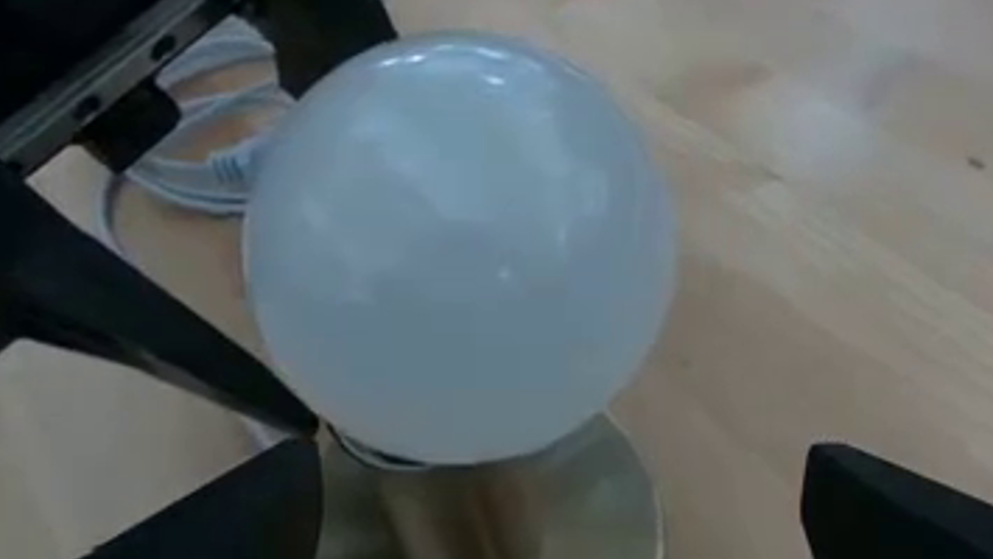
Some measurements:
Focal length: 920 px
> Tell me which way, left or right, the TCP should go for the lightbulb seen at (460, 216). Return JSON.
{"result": "left"}
